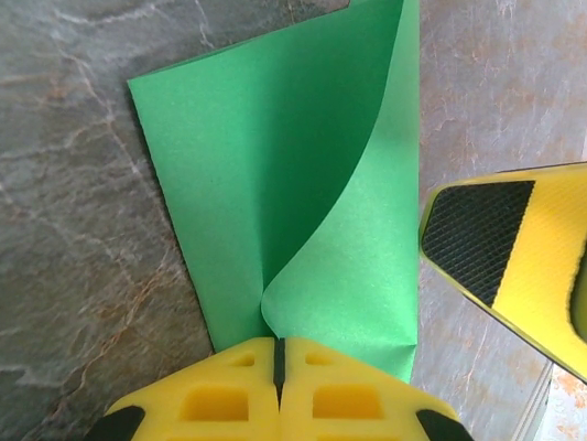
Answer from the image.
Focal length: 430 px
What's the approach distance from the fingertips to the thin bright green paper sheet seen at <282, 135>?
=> approx. 0.008 meters
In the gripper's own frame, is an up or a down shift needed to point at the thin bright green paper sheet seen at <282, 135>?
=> up
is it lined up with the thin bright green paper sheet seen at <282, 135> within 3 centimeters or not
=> no
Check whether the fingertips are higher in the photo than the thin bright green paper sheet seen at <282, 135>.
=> no
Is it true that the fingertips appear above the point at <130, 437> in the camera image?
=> yes
